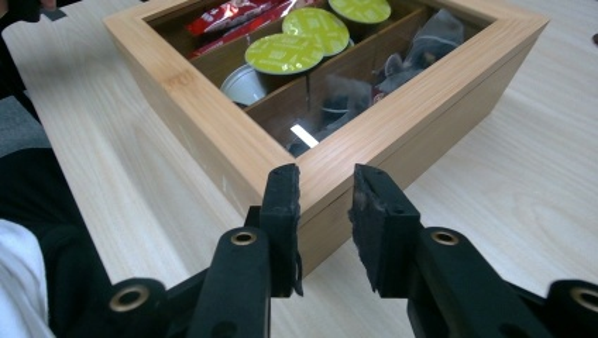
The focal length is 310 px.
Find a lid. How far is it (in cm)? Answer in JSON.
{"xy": [282, 54], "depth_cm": 20.3}
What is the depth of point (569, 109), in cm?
27.6
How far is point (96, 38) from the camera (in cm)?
38.5
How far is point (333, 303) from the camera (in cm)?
18.7
